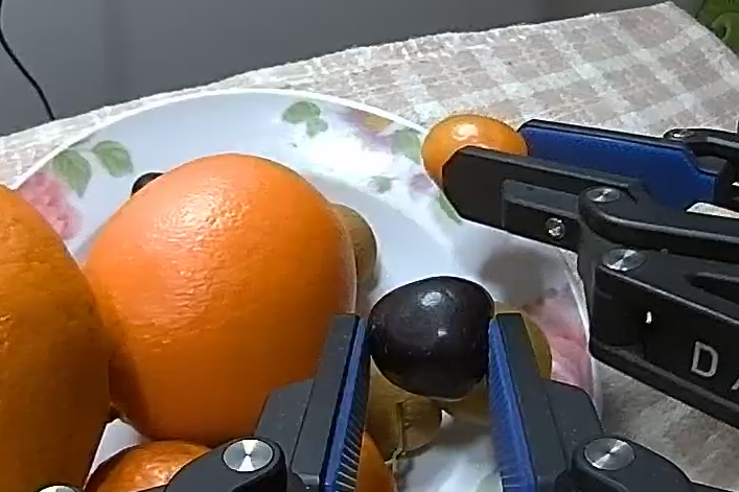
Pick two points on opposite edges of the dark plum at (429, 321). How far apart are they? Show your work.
Actual size: about 2.3 cm
Opposite edges: (420, 396), (436, 277)
Size in pixels = sqrt((436 - 420)^2 + (396 - 277)^2) = 120 px
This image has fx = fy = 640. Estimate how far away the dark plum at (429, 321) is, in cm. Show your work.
Depth = focal length * actual size / size in pixels = 640 * 2.3 / 120 = 12.3 cm
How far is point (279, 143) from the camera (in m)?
0.208
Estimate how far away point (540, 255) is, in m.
0.186
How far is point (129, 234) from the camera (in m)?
0.128
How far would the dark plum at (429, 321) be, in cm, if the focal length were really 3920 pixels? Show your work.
Depth = focal length * actual size / size in pixels = 3920 * 2.3 / 120 = 75.1 cm
